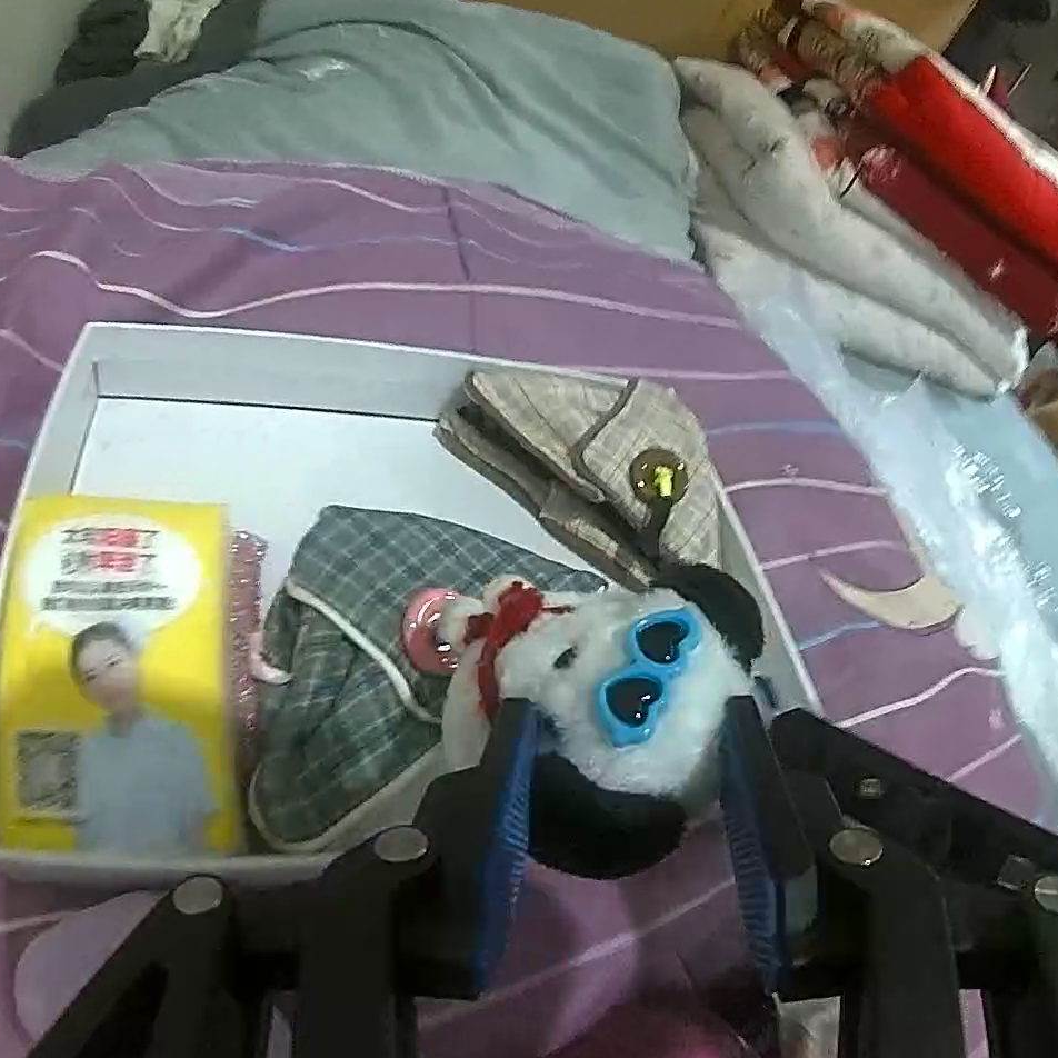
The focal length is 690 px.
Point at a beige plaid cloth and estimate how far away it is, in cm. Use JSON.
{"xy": [559, 442], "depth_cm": 27.4}
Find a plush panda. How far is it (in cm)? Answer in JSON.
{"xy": [632, 678], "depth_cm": 11.0}
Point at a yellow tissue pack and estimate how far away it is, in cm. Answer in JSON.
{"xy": [115, 724], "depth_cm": 13.3}
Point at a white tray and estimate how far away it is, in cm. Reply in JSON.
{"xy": [256, 422], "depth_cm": 25.0}
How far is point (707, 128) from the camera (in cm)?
78.4
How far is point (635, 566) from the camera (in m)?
0.281
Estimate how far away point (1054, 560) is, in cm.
72.9
